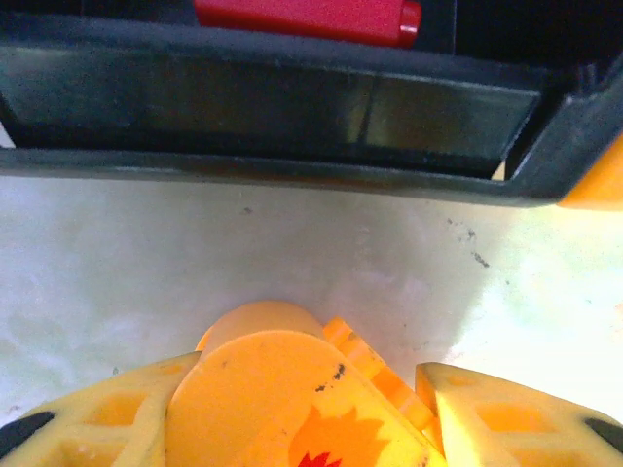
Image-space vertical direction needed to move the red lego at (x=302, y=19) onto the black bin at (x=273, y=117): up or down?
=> down
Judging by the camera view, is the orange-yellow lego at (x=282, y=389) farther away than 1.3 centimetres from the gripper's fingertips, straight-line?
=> yes
